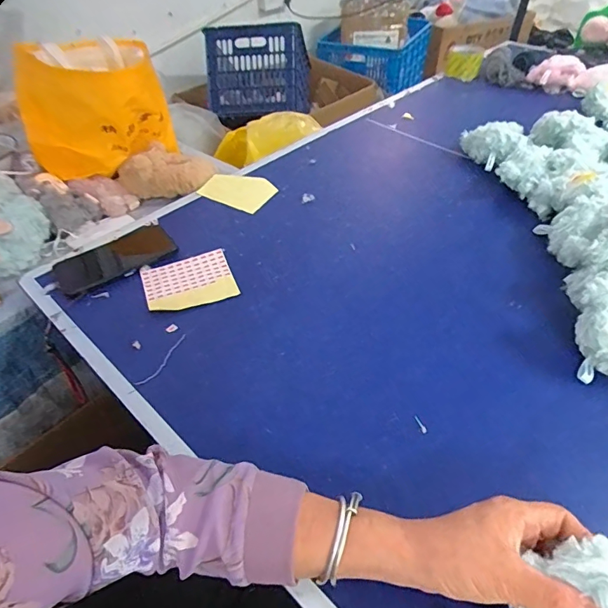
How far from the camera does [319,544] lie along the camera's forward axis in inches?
13.09

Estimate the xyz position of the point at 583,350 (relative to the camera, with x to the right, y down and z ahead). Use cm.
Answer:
(32.1, 5.3, 50.7)

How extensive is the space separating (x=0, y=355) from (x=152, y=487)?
0.398m

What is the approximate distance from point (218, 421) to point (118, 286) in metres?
0.250

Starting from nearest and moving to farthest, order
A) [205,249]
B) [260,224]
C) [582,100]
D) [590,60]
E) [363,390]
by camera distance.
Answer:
1. [363,390]
2. [205,249]
3. [260,224]
4. [582,100]
5. [590,60]

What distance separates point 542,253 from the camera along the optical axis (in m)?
0.659

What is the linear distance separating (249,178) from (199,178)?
3.40 inches

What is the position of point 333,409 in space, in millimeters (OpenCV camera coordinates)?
(33, 115, 483)

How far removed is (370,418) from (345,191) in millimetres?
444

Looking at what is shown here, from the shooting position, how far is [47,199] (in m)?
0.675

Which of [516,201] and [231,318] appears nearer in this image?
[231,318]

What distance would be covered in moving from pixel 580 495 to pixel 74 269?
2.142 feet

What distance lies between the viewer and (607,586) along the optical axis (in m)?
0.268

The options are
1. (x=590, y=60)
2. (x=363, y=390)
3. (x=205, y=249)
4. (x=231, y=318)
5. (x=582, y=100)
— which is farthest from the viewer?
(x=590, y=60)

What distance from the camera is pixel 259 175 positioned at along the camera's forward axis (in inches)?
31.17

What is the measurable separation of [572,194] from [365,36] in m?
1.705

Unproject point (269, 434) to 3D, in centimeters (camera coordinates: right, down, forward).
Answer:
(-3.6, 13.6, 46.3)

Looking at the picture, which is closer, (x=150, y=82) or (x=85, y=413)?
(x=150, y=82)

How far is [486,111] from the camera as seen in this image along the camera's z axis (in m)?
1.039

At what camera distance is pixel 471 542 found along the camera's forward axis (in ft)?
1.014

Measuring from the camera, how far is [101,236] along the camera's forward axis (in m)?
0.685

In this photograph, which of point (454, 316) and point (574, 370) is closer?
point (574, 370)

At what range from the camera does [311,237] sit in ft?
2.216
